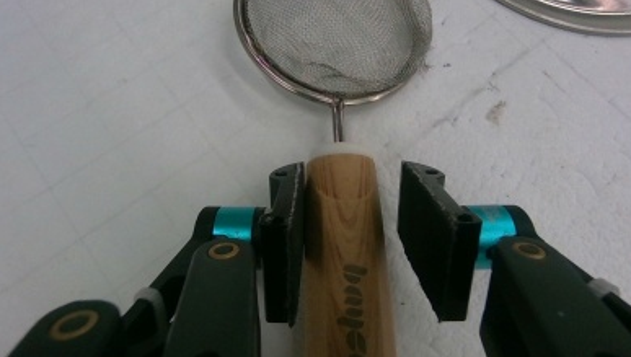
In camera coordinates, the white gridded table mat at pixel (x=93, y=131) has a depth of 118 mm.
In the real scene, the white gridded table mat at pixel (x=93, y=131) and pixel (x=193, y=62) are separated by 41 mm, point to point.
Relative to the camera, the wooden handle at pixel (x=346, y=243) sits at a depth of 83 mm.
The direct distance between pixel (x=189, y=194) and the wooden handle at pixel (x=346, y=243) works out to 57 mm.
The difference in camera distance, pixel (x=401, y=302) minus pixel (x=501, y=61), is -28 mm.
